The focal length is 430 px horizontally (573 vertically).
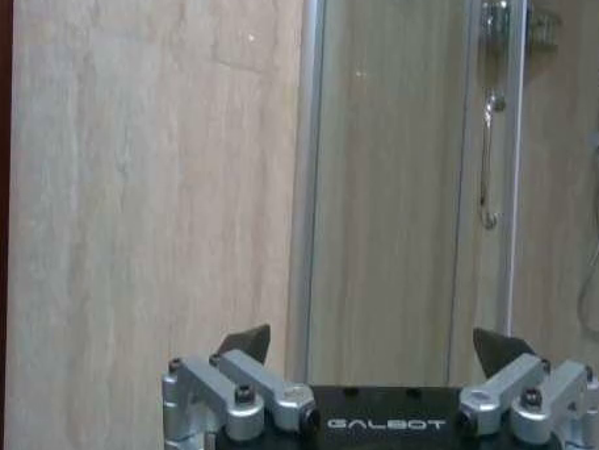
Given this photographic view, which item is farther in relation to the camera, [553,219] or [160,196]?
[553,219]

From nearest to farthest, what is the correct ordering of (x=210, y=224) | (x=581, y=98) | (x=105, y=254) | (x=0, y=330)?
(x=0, y=330), (x=105, y=254), (x=210, y=224), (x=581, y=98)

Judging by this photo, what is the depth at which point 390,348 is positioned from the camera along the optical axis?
75.9 cm

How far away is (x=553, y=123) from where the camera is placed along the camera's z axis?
1.273 m

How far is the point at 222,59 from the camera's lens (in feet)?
2.652

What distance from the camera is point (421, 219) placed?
0.709 metres

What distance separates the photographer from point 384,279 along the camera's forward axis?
770mm

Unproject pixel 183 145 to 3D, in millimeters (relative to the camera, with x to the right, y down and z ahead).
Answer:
(-201, -105, 779)

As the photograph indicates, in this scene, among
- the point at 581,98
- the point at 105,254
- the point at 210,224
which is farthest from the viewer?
the point at 581,98

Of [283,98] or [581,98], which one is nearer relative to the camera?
[283,98]

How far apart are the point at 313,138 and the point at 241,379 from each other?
764 millimetres

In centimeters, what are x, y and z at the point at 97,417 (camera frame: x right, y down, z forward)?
(-31.8, 22.9, 73.8)

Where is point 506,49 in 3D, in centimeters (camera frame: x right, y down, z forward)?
(31.8, -20.3, 62.0)

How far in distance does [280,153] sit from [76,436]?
500 mm

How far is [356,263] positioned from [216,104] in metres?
0.344

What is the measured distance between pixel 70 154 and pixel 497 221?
0.651 m

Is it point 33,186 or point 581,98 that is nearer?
point 33,186

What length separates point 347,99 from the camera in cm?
84.6

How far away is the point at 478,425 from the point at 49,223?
0.691 meters

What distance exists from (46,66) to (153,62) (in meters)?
0.149

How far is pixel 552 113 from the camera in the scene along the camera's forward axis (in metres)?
1.274

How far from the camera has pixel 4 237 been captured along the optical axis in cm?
63.0

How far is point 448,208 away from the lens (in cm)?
66.8
